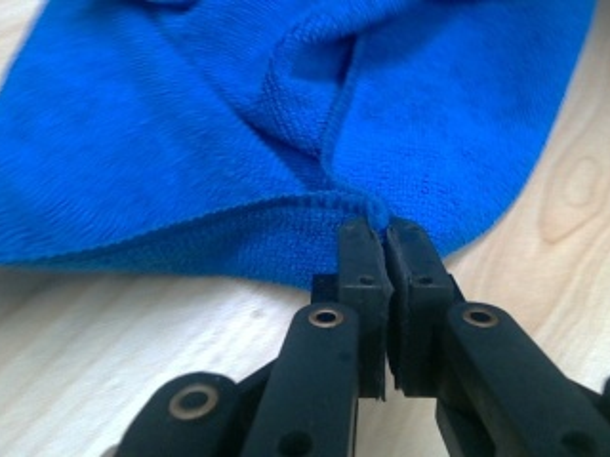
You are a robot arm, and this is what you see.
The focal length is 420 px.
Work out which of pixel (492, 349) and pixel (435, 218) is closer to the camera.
pixel (492, 349)
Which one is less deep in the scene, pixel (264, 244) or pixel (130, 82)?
pixel (264, 244)
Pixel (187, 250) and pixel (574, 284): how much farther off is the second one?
around 3.2 centimeters
